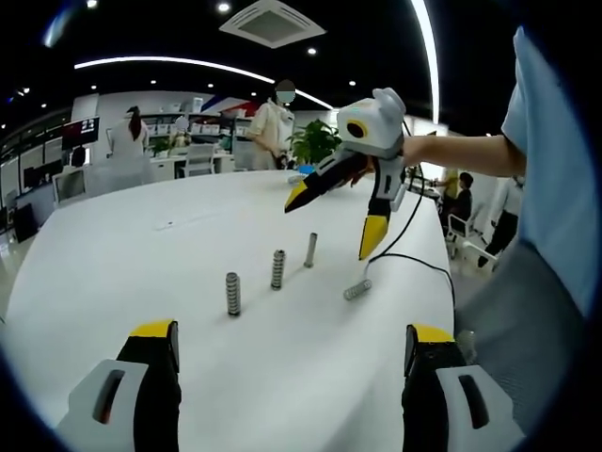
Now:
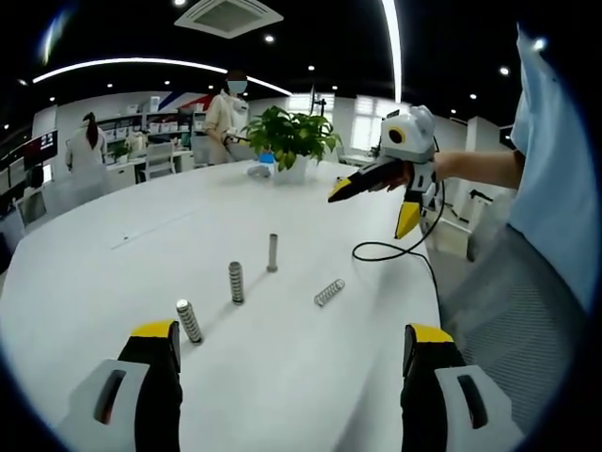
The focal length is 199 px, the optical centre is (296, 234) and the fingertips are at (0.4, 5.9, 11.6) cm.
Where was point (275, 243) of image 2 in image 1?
[314, 241]
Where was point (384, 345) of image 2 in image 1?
[393, 347]
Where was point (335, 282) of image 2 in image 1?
[363, 281]
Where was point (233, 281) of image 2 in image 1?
[276, 266]
